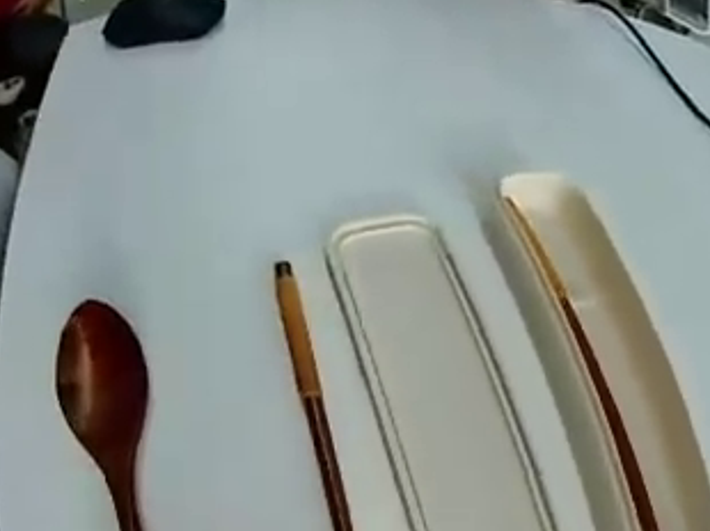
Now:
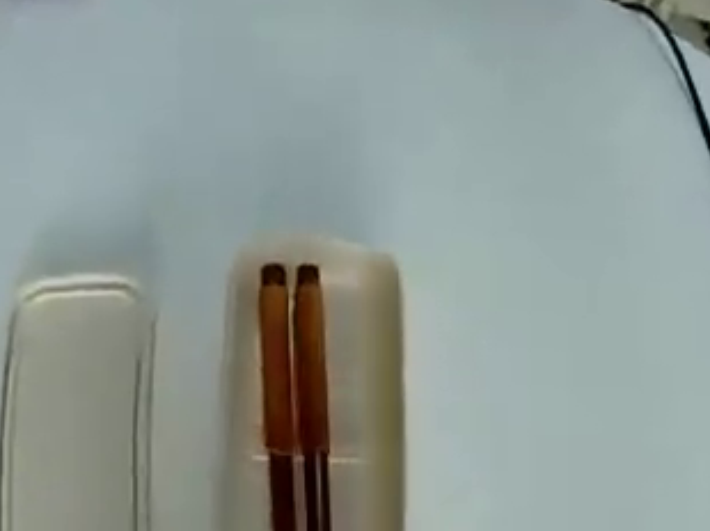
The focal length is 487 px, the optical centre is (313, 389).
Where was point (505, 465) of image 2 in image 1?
[661, 293]
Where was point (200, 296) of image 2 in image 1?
[461, 224]
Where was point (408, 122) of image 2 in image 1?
[511, 111]
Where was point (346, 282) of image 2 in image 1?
[540, 203]
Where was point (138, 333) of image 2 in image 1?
[435, 250]
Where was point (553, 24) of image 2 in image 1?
[534, 27]
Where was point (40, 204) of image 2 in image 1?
[297, 183]
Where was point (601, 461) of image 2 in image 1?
[703, 285]
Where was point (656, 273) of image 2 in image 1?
[679, 177]
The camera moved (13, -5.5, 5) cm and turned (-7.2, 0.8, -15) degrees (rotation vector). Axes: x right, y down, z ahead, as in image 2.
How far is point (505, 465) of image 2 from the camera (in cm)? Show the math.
In image 1: (661, 293)
Lens distortion: too large to triangulate
Depth by eye ≈ 16.0 cm
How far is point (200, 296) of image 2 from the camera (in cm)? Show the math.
In image 1: (461, 224)
Lens distortion: too large to triangulate
Depth by eye ≈ 16.1 cm
